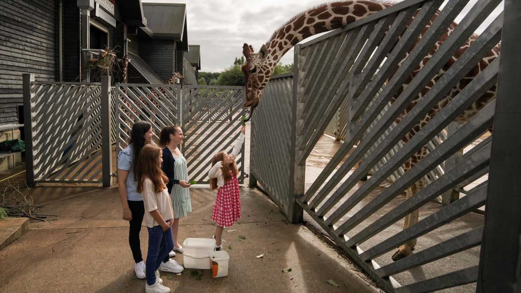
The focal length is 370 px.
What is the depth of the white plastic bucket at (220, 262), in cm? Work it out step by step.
Edges: (219, 250), (219, 277)
True size ~ 26.8 cm
Size in pixels = 277 - 250 = 27 px
Distance from the camera = focal length * true size / size in pixels = 370 * 26.8 / 27 = 367.3 cm
